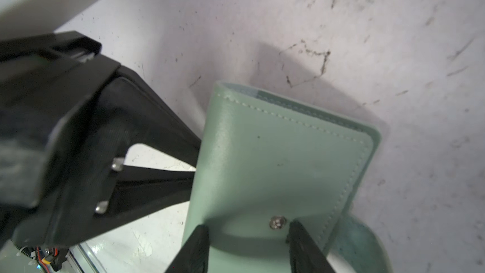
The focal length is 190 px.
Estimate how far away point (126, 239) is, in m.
0.19
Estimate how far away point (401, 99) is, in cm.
8.1
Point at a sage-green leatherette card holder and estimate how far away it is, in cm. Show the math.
Pixel: (286, 155)
Edge pixels: (195, 174), (338, 220)
Span in the image = √((338 - 195)² + (220 - 174)²) = 150 px
Real span ≈ 7.2 cm
Depth = focal length · real span / span in the image = 190 · 7.2 / 150 = 9.1 cm
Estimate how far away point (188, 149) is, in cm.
9.2
